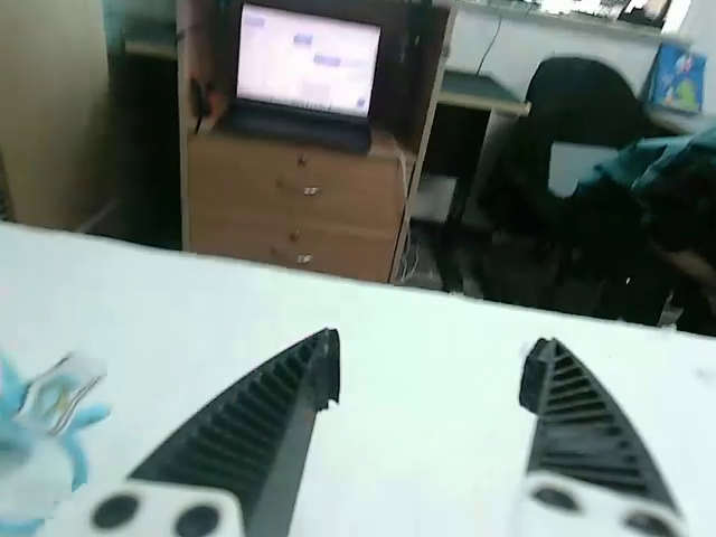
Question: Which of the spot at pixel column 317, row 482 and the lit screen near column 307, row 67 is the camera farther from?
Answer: The lit screen near column 307, row 67

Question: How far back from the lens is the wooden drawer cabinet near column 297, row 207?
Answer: 124 centimetres

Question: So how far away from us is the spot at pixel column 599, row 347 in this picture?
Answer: 37 centimetres

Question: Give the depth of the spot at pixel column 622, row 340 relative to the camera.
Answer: 39 centimetres

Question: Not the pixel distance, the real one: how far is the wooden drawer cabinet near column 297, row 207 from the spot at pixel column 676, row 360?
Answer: 96 centimetres

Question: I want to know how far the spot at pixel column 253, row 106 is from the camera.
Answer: 132 centimetres

